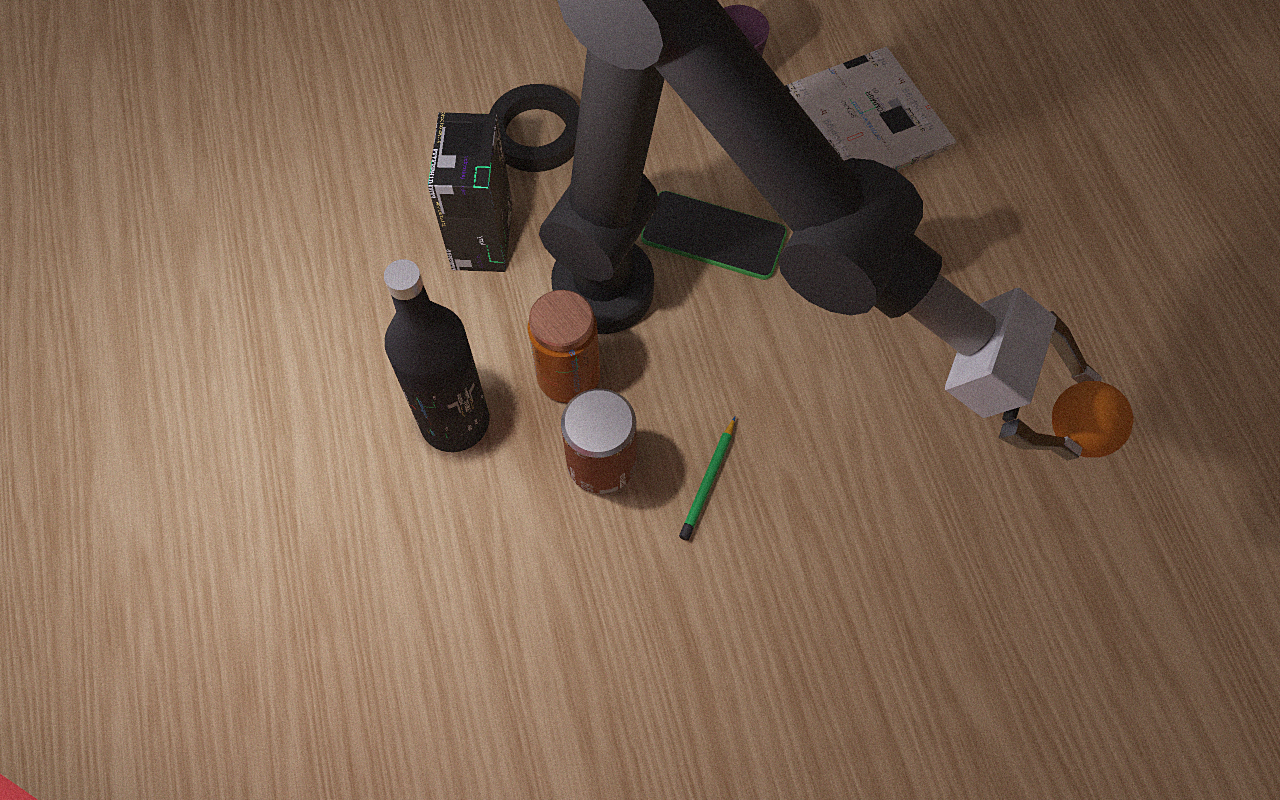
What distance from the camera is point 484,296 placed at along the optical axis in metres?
1.29

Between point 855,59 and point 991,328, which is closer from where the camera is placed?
point 991,328

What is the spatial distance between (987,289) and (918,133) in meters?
0.22

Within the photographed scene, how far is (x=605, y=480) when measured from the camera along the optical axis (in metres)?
1.15

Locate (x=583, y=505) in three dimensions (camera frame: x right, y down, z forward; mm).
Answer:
(-59, 110, 1180)

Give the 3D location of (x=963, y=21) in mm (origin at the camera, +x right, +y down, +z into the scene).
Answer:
(419, -491, 1461)

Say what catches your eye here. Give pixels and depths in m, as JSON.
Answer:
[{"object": "phone", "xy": [715, 235], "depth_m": 1.312}, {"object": "can", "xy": [599, 440], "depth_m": 1.092}]

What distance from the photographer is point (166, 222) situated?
4.356 feet

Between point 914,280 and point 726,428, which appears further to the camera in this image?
point 726,428

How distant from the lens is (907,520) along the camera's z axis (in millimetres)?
1173

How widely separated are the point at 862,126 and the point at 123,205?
35.09 inches

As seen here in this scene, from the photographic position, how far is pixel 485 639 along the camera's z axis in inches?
44.10

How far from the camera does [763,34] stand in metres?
1.34

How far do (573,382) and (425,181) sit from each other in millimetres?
353

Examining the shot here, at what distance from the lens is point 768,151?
0.86 m

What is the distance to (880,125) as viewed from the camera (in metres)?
1.38

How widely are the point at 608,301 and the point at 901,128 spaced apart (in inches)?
17.21

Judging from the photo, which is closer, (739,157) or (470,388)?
(739,157)
